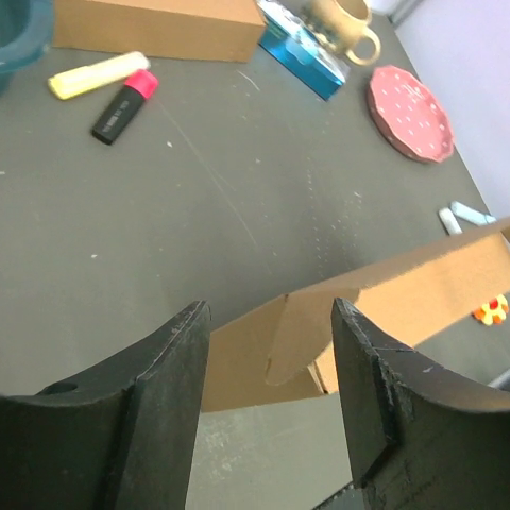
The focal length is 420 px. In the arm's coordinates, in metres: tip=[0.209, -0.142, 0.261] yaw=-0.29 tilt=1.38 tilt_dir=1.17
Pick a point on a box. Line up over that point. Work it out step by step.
Box: pixel (174, 29)
Going straight down, the gripper lands at: (124, 400)
Offset right in the picture ≈ -0.018 m (measured parallel to the ground, though from here the point appears right of the landing spot)
Offset up in the picture ≈ 0.400 m
Picture right, in the arm's axes = (cos(yaw), sin(yaw)) = (cos(-0.29), sin(-0.29)) = (0.958, -0.286)
Picture up, in the arm's axes = (-sin(yaw), cos(yaw)) = (0.286, 0.958)
Move = offset right × picture right + offset up × picture up = -0.018 × (0.958, -0.286) + 0.400 × (0.286, 0.958) = (0.097, 0.388) m
Target = tip + move = (0.209, -0.142) + (0.097, 0.388) = (0.306, 0.246) m
Distance to move = √(0.097² + 0.388²) = 0.400 m
Lined up before the move (within 0.02 m)? 0.400 ≥ 0.02, so no
